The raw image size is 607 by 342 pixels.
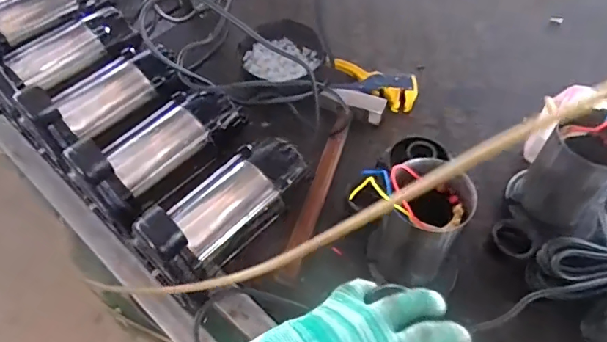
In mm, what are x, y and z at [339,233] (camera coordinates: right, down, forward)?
(30, 53, 426)

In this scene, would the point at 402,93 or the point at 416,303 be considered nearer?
the point at 416,303

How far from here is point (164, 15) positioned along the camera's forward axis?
87.2 cm

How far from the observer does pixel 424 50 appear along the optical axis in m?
0.857

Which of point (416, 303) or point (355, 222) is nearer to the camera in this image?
point (416, 303)

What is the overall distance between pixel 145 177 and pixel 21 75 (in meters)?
0.252

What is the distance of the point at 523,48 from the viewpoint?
0.880 metres

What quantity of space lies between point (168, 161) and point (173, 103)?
0.091 meters

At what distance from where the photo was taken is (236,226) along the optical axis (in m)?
0.630

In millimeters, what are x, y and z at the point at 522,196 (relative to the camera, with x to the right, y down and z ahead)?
(293, 34, 665)

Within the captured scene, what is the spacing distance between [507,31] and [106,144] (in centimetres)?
69.8

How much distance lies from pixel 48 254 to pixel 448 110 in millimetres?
1381

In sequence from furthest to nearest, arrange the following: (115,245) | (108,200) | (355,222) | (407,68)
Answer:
(407,68) > (115,245) > (108,200) > (355,222)

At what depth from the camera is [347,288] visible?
1.284ft

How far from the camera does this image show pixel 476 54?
0.861 m

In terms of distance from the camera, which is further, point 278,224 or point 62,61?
point 62,61

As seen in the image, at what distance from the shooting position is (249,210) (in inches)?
25.14

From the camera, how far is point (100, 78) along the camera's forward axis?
0.719 m

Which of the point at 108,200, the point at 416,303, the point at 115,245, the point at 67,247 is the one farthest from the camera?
the point at 67,247

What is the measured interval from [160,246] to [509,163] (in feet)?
1.698

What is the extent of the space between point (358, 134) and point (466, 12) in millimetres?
317

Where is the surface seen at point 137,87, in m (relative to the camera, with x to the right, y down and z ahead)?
(-0.244, -0.122, 0.731)

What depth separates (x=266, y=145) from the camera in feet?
2.174
